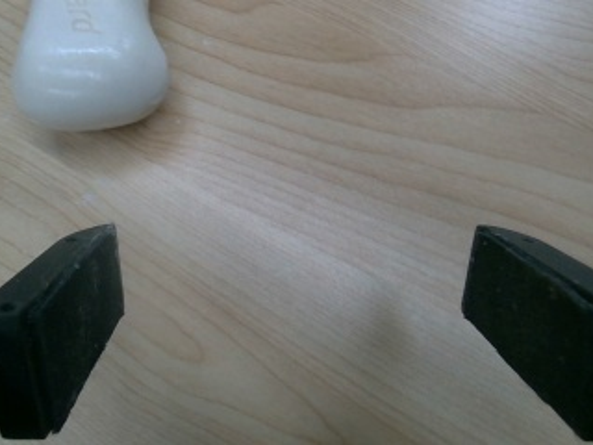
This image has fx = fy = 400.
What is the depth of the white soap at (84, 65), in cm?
12.3
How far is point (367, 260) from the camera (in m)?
0.130
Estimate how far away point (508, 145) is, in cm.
14.1
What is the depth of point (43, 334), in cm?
6.3
